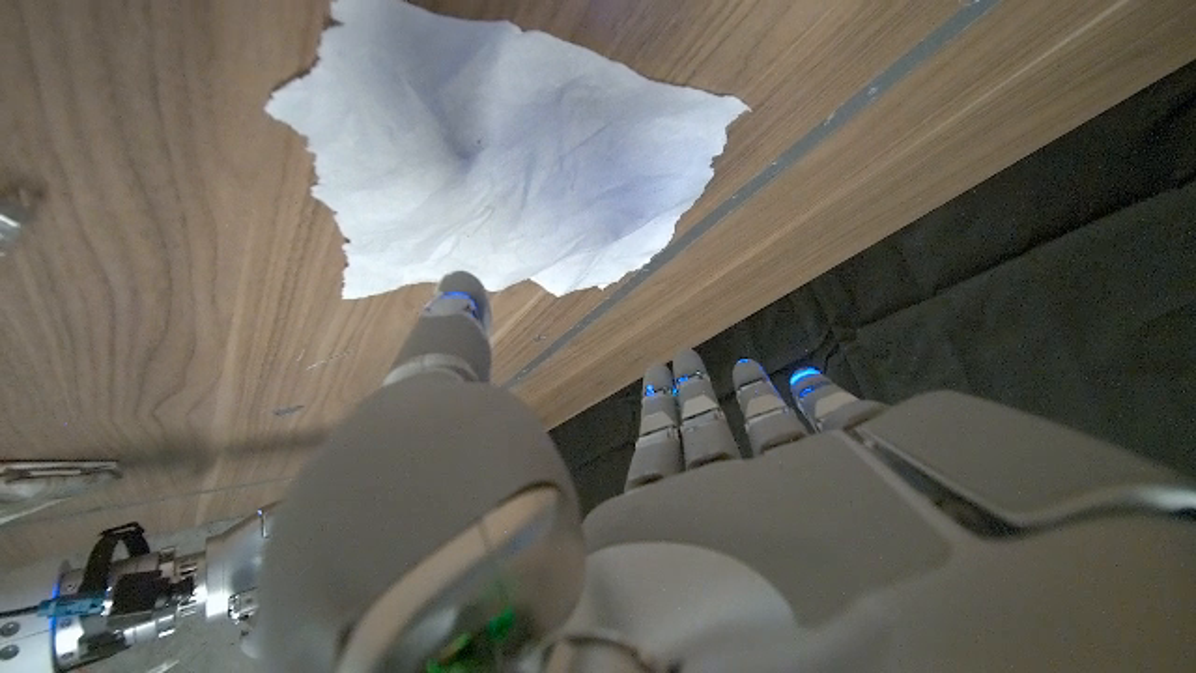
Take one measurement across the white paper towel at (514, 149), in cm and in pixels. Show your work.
Physical span ≈ 19.9 cm
Endpoints: (309, 149), (722, 149)
Span in pixels = 722 − 309 = 413 px
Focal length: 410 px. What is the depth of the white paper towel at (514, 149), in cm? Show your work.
Distance from the camera = focal length × physical span ÷ span in pixels = 410 × 19.9 ÷ 413 = 19.8 cm
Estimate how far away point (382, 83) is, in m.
0.149
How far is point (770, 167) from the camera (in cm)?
26.9
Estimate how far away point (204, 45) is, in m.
0.123
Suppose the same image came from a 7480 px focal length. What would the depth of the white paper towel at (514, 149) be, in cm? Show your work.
Distance from the camera = focal length × physical span ÷ span in pixels = 7480 × 19.9 ÷ 413 = 360.4 cm
